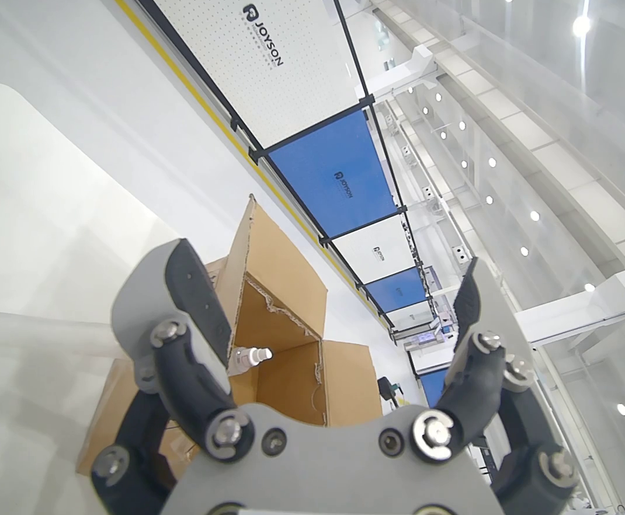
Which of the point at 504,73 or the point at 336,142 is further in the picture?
the point at 504,73

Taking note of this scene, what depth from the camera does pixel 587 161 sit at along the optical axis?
4362mm

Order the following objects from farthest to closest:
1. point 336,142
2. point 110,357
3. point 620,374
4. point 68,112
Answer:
point 620,374 → point 336,142 → point 68,112 → point 110,357

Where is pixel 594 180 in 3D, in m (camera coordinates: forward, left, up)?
(4.274, -4.951, 1.342)

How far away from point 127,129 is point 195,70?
91.7 centimetres

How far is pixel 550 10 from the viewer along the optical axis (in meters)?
3.743

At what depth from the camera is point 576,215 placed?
4.531m

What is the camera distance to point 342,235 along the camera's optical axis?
3.428 m

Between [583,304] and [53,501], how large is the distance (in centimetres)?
617.0

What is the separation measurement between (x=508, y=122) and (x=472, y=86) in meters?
1.273

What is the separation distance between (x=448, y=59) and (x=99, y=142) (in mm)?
7664

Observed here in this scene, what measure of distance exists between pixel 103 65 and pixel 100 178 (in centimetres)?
139.0

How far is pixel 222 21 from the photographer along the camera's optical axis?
5.649 ft

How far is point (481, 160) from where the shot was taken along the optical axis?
6.312 metres

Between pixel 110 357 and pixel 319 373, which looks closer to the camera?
pixel 110 357

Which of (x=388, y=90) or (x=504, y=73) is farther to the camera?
(x=388, y=90)

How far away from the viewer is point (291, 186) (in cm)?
277.5

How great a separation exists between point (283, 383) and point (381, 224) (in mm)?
2959

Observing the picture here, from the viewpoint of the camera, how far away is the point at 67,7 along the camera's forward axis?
3.978 ft

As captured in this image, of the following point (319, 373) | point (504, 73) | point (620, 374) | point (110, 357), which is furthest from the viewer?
point (504, 73)

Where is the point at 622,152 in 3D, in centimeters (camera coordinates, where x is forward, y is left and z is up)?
(371.3, -495.1, 166.6)

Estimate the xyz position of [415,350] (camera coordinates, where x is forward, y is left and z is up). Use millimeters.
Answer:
(5906, -2205, -1996)

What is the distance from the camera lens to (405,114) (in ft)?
25.333
